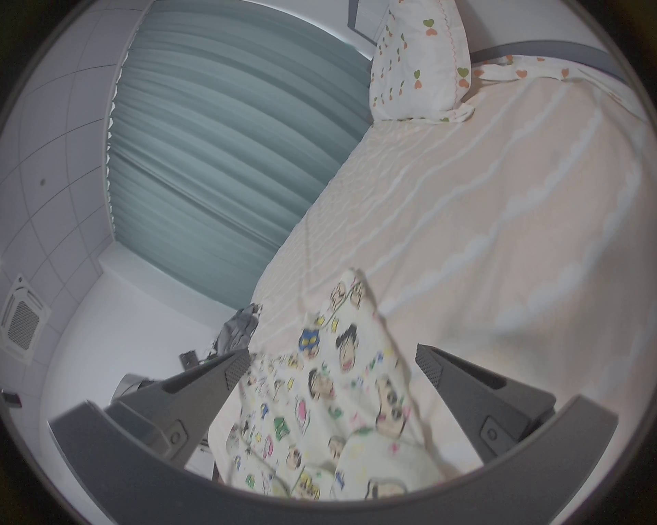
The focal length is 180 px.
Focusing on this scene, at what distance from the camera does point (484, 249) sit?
12.4cm

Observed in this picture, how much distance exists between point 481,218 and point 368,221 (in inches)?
8.81

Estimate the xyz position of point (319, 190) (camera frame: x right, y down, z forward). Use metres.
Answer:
(-0.068, -0.571, 1.345)

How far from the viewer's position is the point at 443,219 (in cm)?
18.0

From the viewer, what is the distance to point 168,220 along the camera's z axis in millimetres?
1518

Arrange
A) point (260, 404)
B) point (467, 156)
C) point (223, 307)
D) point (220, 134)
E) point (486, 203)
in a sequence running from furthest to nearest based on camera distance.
point (223, 307) > point (220, 134) > point (260, 404) > point (467, 156) > point (486, 203)

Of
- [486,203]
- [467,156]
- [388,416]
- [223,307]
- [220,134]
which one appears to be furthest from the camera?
[223,307]

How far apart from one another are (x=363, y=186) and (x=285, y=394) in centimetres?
51.3

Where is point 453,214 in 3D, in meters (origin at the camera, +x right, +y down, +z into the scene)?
(0.141, -0.054, 0.170)

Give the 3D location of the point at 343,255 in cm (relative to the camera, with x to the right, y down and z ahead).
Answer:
(3.2, -1.5, 36.5)

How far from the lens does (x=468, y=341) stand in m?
0.104

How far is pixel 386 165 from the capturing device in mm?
388

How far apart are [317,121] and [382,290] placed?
128.8 cm

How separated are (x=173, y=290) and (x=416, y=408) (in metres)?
3.139

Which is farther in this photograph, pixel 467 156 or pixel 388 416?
pixel 467 156

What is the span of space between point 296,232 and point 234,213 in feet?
2.741

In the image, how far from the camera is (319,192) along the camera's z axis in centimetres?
135.6

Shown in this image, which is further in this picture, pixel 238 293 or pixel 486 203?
pixel 238 293

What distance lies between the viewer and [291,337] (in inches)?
14.90

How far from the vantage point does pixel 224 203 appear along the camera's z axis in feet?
4.683

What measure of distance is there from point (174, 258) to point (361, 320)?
2674mm

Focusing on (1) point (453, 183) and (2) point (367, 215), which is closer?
(1) point (453, 183)

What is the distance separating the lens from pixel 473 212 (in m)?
0.147
